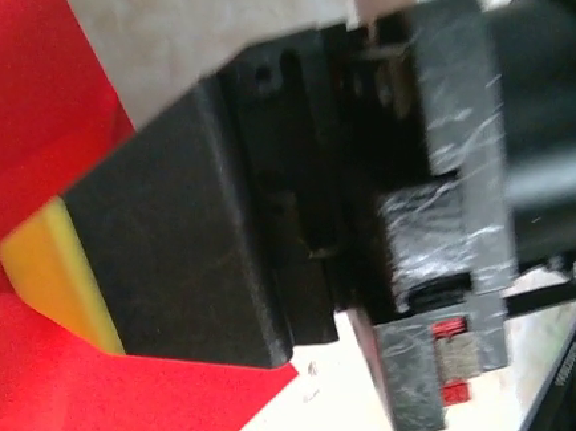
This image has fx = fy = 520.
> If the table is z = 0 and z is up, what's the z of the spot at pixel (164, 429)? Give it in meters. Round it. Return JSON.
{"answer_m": 0.00}
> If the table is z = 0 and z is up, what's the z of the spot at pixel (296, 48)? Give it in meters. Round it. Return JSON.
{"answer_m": 0.08}
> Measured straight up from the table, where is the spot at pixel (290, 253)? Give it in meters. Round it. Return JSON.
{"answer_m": 0.07}
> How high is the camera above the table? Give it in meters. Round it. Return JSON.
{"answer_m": 0.14}
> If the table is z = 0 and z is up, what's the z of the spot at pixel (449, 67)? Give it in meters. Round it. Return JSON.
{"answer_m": 0.11}
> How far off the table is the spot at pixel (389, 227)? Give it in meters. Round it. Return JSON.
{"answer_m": 0.10}
